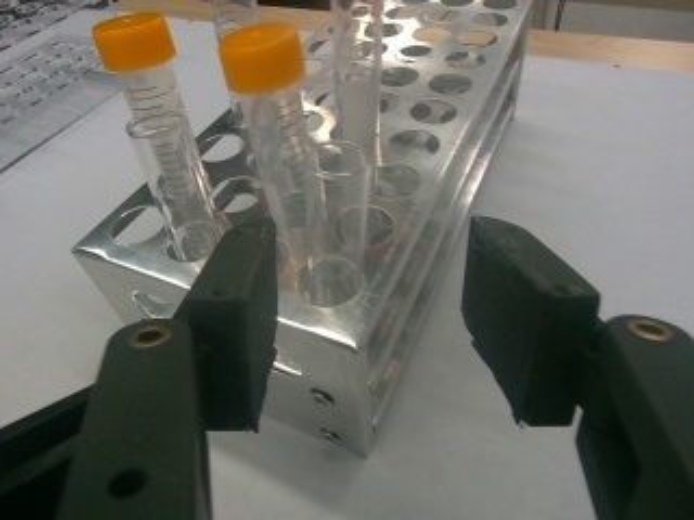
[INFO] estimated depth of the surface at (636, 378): 0.061 m.
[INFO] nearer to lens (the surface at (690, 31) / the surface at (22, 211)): The surface at (22, 211).
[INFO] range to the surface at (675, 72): 0.338 m.
